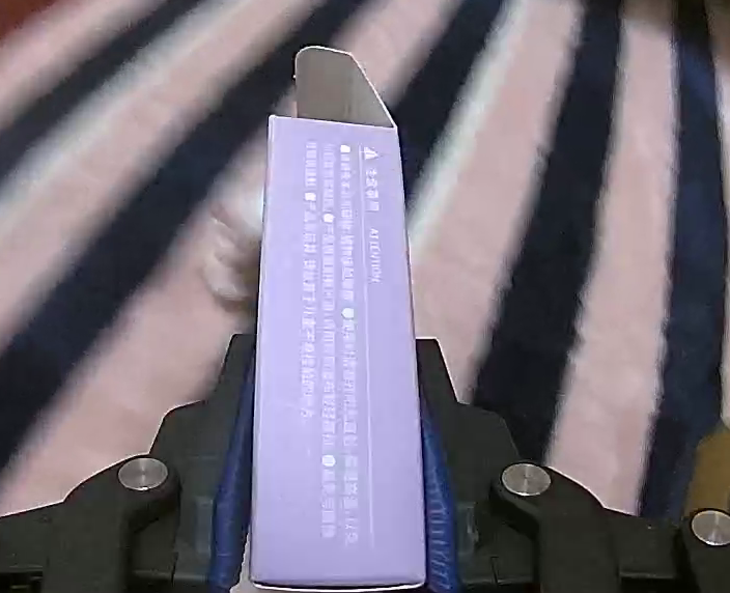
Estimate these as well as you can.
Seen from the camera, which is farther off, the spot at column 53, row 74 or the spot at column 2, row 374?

The spot at column 53, row 74

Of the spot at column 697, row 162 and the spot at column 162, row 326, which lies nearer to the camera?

The spot at column 162, row 326

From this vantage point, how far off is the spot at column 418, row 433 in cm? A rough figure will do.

Approx. 9 cm

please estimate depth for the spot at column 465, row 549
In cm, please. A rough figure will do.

Approx. 7 cm

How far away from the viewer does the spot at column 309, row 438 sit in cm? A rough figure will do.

Approx. 9 cm

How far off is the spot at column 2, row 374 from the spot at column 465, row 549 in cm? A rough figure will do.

Approx. 16 cm

